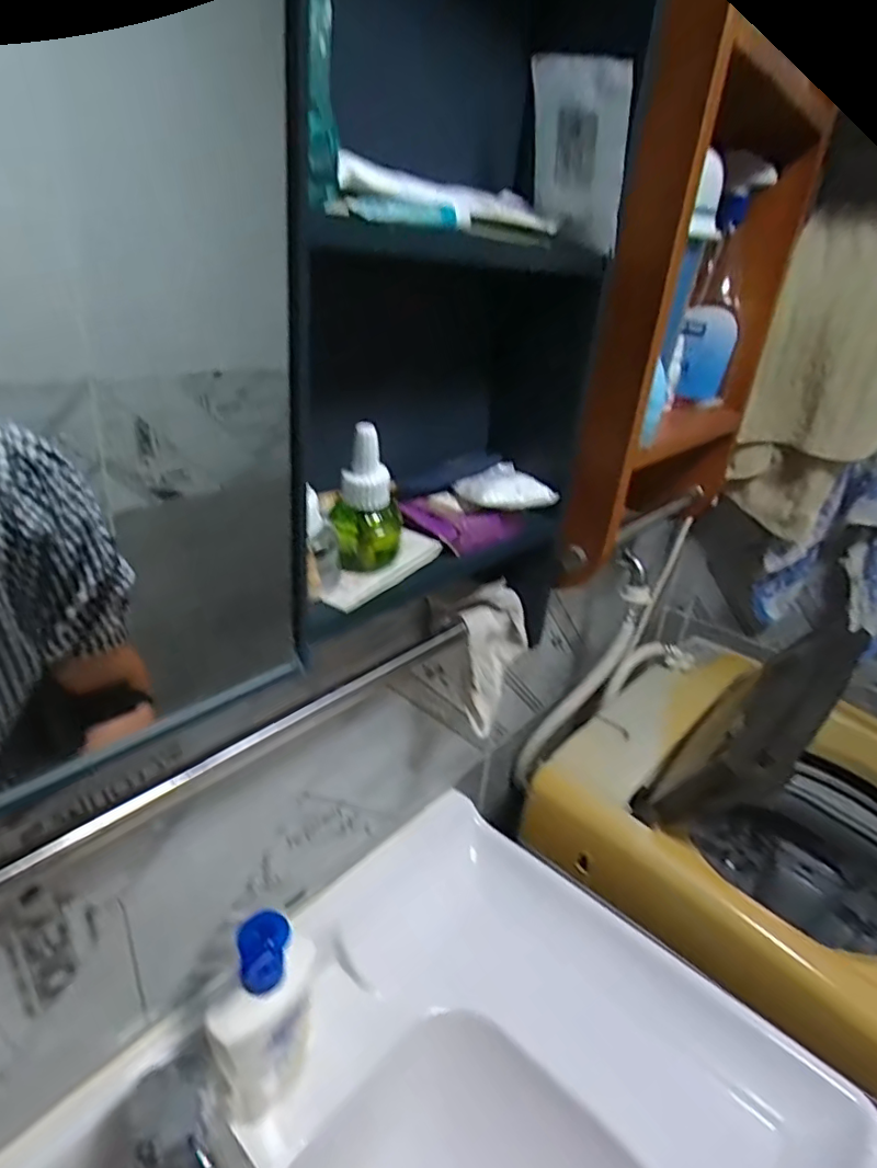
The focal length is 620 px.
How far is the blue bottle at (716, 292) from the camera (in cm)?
63.2
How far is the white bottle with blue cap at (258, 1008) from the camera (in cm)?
47.6
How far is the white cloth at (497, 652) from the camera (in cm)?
57.1
